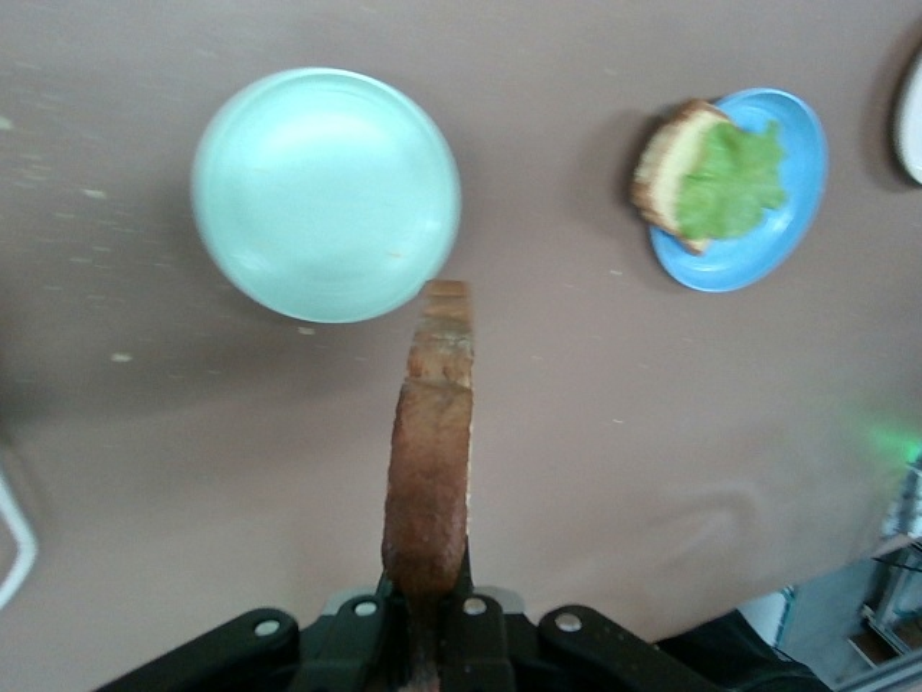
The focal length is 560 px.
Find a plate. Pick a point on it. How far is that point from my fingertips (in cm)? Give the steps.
Where the fingertips would meet: pixel (430, 563), depth: about 16.4 cm
Plate: pixel (327, 188), depth: about 45.0 cm
Ahead = object depth - fingertip depth = 45.0 - 16.4 = 28.6 cm
Right of the fingertips: about -10.1 cm
Down from the fingertips: about -19.5 cm
Total distance = sqrt(ahead^2 + right^2 + down^2) = sqrt(28.6^2 + (-10.1)^2 + (-19.5)^2) = 36.1 cm
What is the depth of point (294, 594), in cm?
63.7
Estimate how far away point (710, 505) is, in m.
0.796
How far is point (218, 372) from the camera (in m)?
0.496
